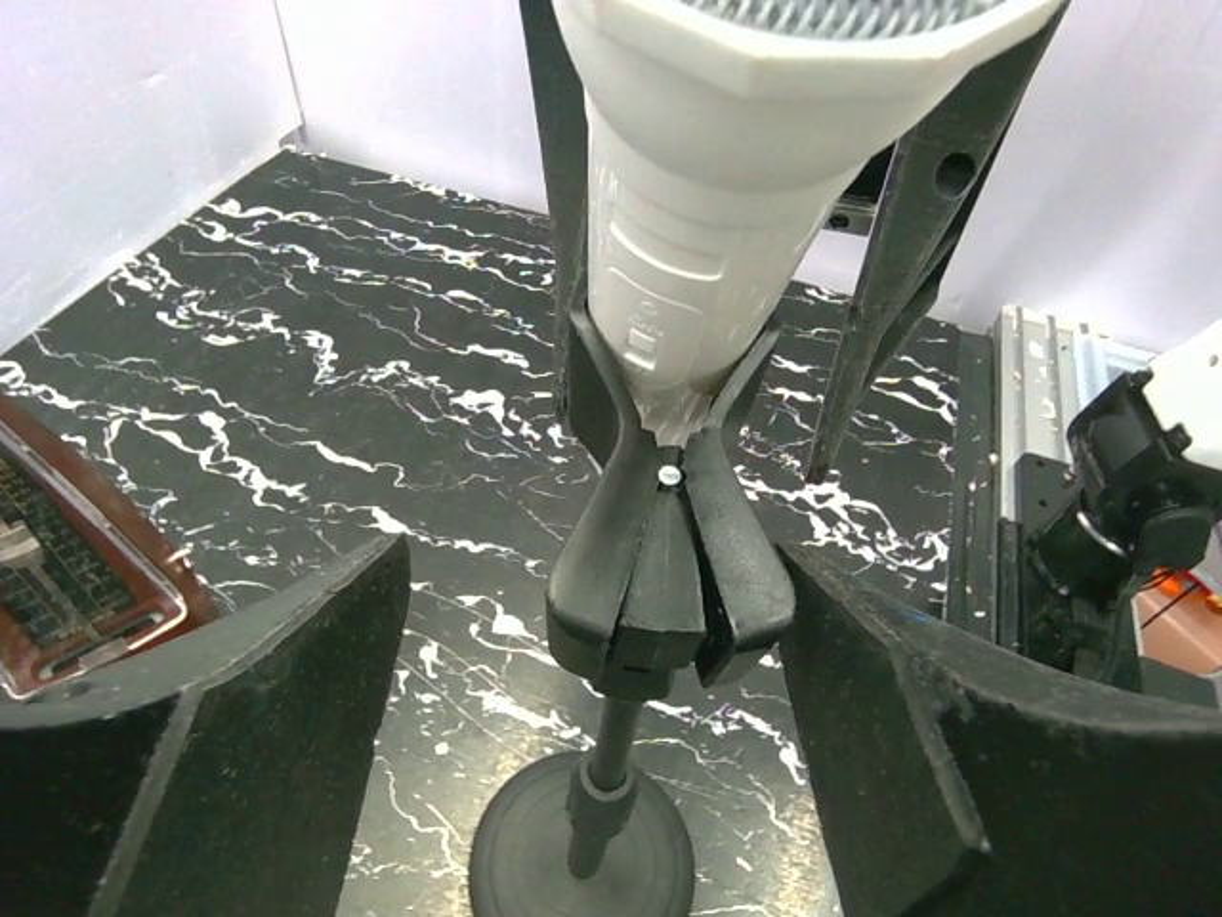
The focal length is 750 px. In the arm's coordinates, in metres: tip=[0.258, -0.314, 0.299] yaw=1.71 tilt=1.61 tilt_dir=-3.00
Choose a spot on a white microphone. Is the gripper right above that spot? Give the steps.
White microphone: at (736, 113)
Where the gripper would land: (587, 556)
Offset right in the image ≈ 0.009 m
Offset up in the image ≈ -0.005 m (measured parallel to the ground, though from here the point appears above the landing spot)
Image right, in the arm's axes = (cos(yaw), sin(yaw)) = (cos(1.71), sin(1.71)) = (-0.139, 0.990)
Image up, in the arm's axes = (-sin(yaw), cos(yaw)) = (-0.990, -0.139)
Move = offset right × image right + offset up × image up = 0.009 × (-0.139, 0.990) + (-0.005) × (-0.990, -0.139) = (0.004, 0.010) m
New position = tip + move = (0.258, -0.314) + (0.004, 0.010) = (0.262, -0.304) m
Distance to move = √(0.004² + 0.010²) = 0.011 m
Lined up (within 0.02 m)? 0.011 < 0.02, so yes
